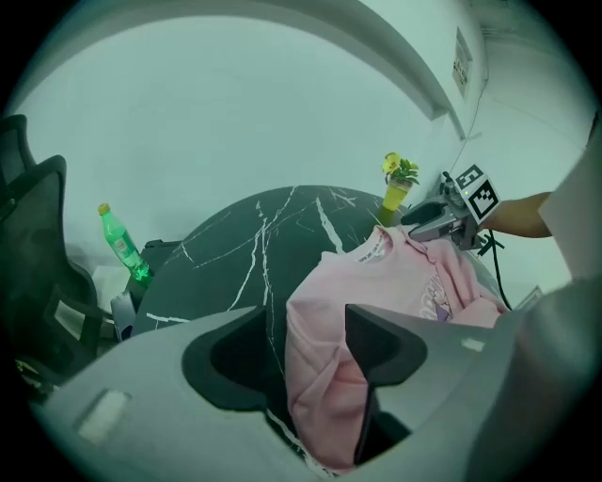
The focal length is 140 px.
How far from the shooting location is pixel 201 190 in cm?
50.6

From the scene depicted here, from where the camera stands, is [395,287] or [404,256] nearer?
[395,287]

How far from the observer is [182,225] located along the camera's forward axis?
0.550m

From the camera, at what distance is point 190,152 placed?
40.0 centimetres

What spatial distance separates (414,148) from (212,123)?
1.286 meters

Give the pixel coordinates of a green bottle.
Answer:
(122, 248)

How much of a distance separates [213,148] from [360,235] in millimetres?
585

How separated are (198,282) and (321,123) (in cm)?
70.5

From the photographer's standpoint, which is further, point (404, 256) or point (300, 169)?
point (300, 169)

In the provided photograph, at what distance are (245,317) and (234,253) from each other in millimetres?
110

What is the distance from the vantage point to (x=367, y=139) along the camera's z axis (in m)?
0.651

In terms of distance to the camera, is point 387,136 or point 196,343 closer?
point 196,343

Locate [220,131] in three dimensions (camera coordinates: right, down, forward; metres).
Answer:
(-0.303, -0.391, 0.403)

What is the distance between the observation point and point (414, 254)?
0.212 metres

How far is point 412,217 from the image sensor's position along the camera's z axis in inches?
10.97

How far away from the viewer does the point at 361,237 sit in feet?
0.808

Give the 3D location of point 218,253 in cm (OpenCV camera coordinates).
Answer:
(-10.4, 1.9, 15.9)

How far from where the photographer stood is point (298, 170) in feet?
2.071
